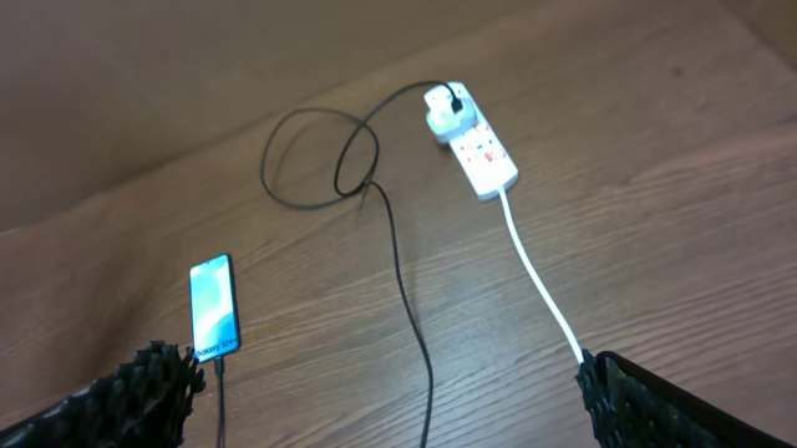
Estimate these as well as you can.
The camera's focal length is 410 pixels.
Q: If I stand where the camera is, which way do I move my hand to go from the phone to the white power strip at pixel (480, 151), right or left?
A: right
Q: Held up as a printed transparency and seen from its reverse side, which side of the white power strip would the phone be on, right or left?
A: right
